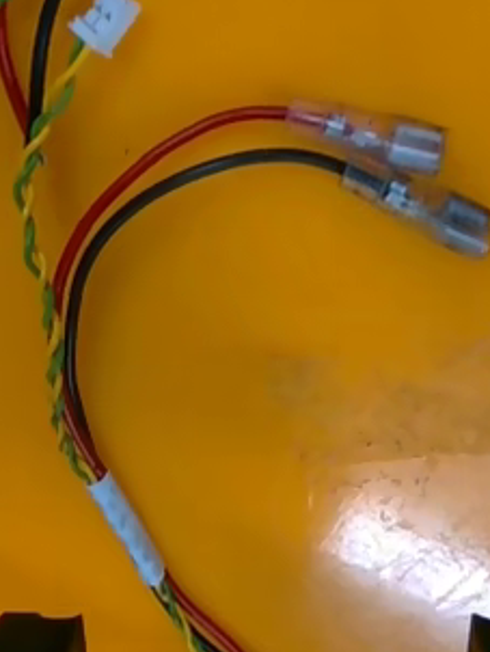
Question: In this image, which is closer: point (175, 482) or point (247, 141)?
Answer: Point (247, 141).

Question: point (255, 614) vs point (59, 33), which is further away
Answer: Point (255, 614).

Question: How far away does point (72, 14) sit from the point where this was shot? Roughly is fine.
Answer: 11 cm.

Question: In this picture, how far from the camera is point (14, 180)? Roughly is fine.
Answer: 13 cm.

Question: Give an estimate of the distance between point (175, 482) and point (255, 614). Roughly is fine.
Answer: 3 cm.

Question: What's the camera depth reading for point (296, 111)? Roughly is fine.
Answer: 11 cm.

